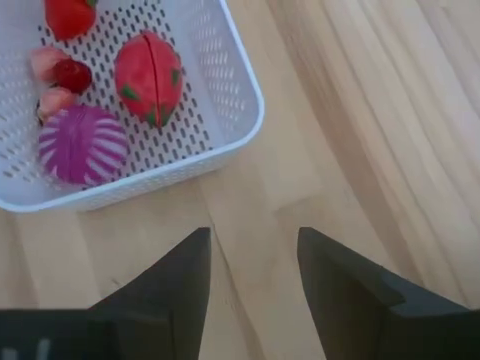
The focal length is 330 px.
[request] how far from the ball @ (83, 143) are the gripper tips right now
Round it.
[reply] Distance from the claw tips to the ball @ (83, 143) is estimated at 6 in.
